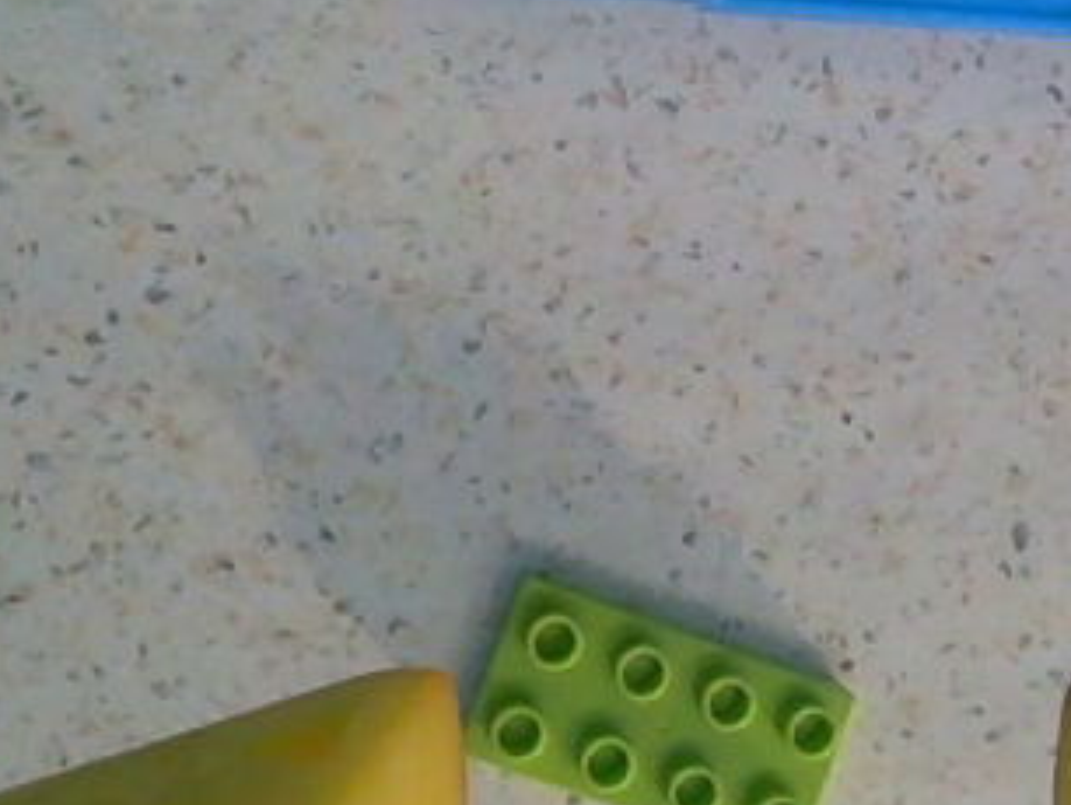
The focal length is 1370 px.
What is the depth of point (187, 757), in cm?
7.6
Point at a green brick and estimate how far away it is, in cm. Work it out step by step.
Location: (624, 708)
Opposite edges: (491, 661), (824, 780)
Size in the image = √((824 - 491)² + (780 - 661)²) = 354 px
Actual size ≈ 6.2 cm
Distance = focal length · actual size / size in the image = 1370 · 6.2 / 354 = 24.0 cm
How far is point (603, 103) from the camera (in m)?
0.25
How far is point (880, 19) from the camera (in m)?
0.24
